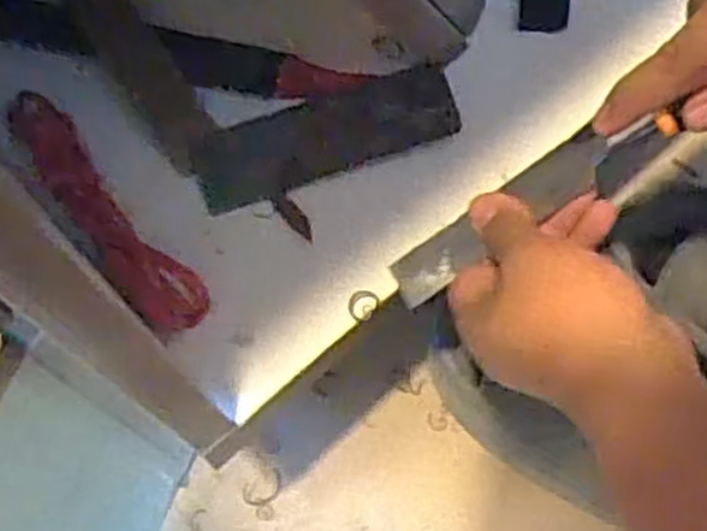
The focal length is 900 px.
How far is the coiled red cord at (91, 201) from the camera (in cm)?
44.6
